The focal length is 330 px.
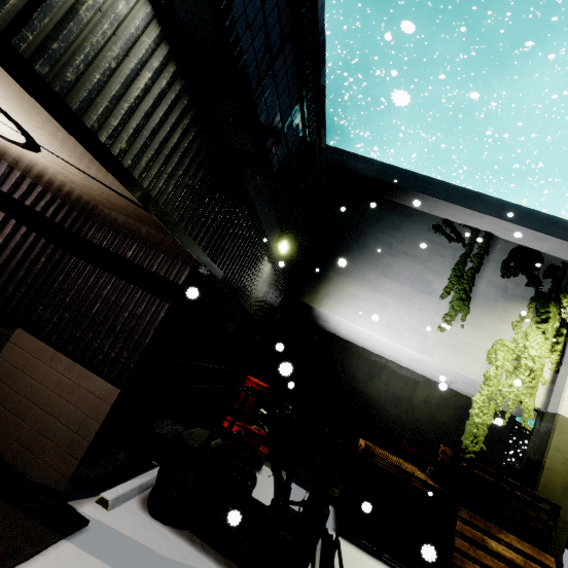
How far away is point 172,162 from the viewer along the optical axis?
3.55 m

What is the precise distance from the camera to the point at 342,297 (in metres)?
11.7

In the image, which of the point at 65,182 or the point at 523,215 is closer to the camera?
the point at 65,182

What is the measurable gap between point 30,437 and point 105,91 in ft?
14.6

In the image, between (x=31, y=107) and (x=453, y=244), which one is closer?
(x=31, y=107)

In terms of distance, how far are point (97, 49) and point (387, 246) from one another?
35.9ft

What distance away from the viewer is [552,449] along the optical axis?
920 cm

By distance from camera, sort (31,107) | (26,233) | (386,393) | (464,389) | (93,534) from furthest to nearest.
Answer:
(386,393) → (464,389) → (26,233) → (93,534) → (31,107)

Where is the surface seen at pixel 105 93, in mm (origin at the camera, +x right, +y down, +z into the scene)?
(-1394, -1491, 2569)

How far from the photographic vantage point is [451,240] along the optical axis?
11775 mm

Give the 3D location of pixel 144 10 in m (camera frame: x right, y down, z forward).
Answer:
(-1.10, -2.15, 2.59)

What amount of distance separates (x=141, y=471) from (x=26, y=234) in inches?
172

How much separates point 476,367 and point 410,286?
3.27m

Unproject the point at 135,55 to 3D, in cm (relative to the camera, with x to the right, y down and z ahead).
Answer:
(-120, -186, 267)

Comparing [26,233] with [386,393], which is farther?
[386,393]

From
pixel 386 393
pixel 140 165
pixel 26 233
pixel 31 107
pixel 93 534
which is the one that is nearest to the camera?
pixel 31 107

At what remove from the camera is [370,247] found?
12124mm

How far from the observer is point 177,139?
3.49 metres

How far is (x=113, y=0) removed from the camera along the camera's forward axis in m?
2.35

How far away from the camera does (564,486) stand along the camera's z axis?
8.92 meters

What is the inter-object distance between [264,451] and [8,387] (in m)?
6.24

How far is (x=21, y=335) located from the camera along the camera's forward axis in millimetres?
4824

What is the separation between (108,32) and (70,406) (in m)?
4.34
